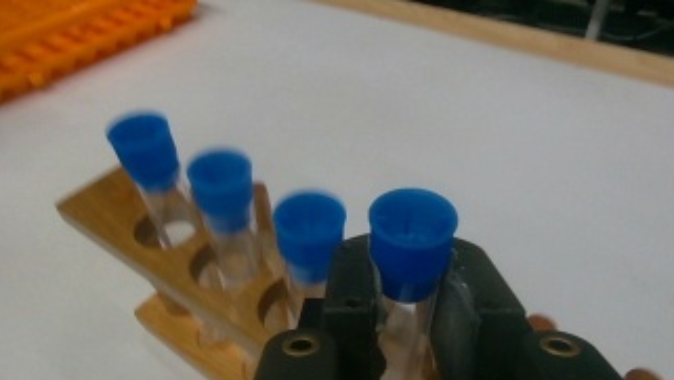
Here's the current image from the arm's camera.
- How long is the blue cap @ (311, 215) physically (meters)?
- 0.018 m
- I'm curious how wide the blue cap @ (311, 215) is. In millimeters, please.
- 11 mm
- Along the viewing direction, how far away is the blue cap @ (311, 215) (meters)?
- 0.086 m
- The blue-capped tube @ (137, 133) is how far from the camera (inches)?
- 4.9 in
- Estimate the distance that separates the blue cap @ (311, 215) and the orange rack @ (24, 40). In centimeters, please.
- 42.7 cm
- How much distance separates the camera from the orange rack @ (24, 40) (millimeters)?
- 374 mm
